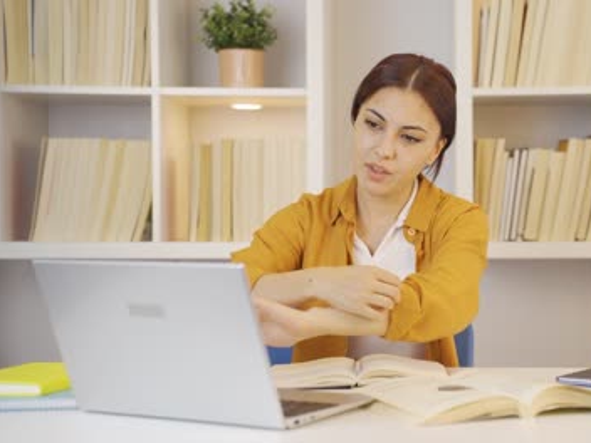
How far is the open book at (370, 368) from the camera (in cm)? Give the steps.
Edge pixels: (273, 377), (442, 365)
Real size ≈ 28.0 cm
Size in pixels = √((442 - 273)² + (377 - 365)²) = 169 px
Focal length ≈ 1070 px
Distance = focal length × real size / size in pixels = 1070 × 28.0 / 169 = 177.3 cm
